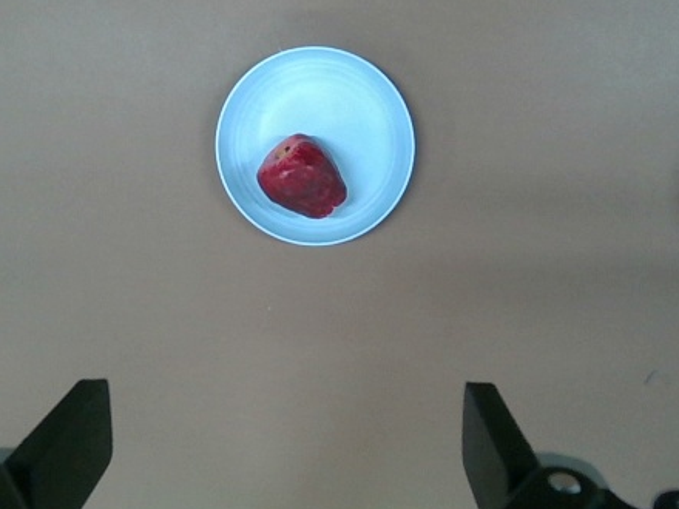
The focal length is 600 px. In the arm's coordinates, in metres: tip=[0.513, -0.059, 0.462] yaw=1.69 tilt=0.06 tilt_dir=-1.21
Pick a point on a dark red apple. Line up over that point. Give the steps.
Dark red apple: pixel (300, 178)
Spot straight below the gripper: (341, 206)
Offset right in the picture ≈ -0.036 m
Offset up in the picture ≈ 0.036 m
Picture right, in the arm's axes = (cos(yaw), sin(yaw)) = (cos(1.69), sin(1.69)) = (-0.119, 0.993)
Picture up, in the arm's axes = (-sin(yaw), cos(yaw)) = (-0.993, -0.119)
Move = offset right · picture right + offset up · picture up = -0.036 · (-0.119, 0.993) + 0.036 · (-0.993, -0.119) = (-0.031, -0.040) m
Target = tip + move = (0.513, -0.059) + (-0.031, -0.040) = (0.482, -0.099) m
Distance to move = √((-0.031)² + (-0.040)²) = 0.051 m
Lined up already (within 0.02 m)? 0.051 ≥ 0.02, so no
